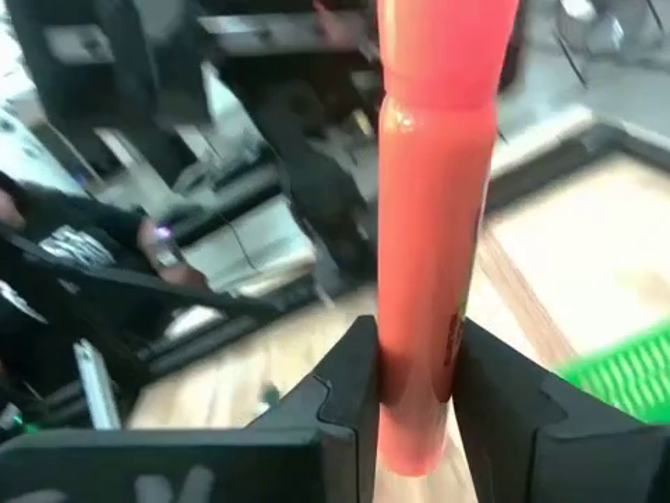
3D distance between the orange marker @ <432, 210> and the spot at <120, 21> = 14 cm.
camera range gap the spot at <217, 331> over the spot at <43, 436> = 62 cm.
the orange marker @ <432, 210> distance from lens = 7 cm.
